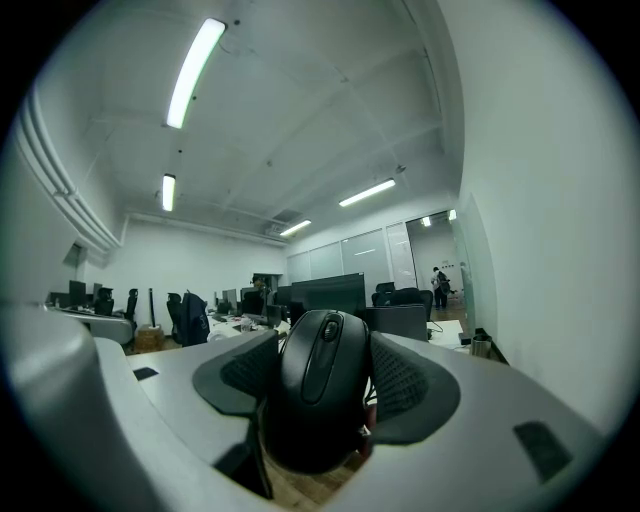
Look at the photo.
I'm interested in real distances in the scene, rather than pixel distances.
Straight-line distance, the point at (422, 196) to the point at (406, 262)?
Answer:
1.68 m
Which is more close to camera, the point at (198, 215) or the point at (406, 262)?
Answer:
The point at (406, 262)
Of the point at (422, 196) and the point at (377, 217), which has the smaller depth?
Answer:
The point at (422, 196)
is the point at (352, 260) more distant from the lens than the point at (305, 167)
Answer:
Yes
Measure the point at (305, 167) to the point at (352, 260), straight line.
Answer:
2.76 m
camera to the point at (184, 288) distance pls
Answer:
3.58 m
